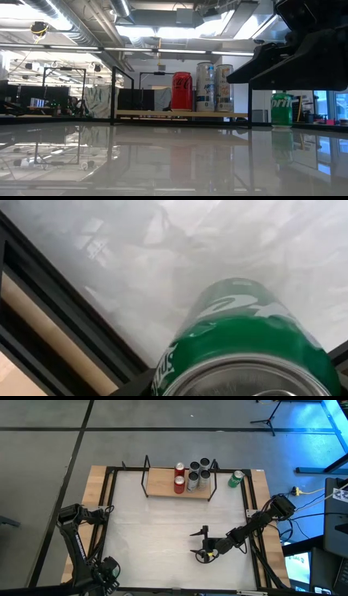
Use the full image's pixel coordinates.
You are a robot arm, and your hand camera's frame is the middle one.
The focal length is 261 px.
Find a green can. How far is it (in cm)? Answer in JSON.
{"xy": [249, 350], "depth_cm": 7.5}
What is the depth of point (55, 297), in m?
0.193
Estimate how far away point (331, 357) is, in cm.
19.4
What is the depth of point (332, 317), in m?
0.186
